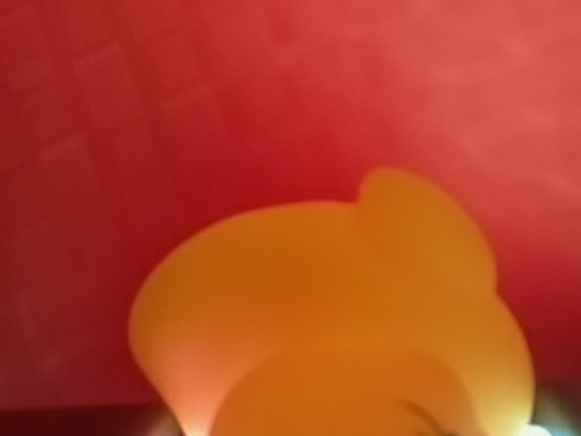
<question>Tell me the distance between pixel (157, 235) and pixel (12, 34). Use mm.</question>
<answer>31 mm</answer>
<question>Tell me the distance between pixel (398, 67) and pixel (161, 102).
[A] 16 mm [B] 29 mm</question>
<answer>[B] 29 mm</answer>
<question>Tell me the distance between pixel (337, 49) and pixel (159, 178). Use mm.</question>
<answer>27 mm</answer>
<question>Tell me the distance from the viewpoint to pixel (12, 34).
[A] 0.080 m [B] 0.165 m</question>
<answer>[A] 0.080 m</answer>
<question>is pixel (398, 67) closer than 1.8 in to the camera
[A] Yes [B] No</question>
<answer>[B] No</answer>
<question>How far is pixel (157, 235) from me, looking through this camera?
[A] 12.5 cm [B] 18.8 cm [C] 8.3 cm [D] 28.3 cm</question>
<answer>[C] 8.3 cm</answer>
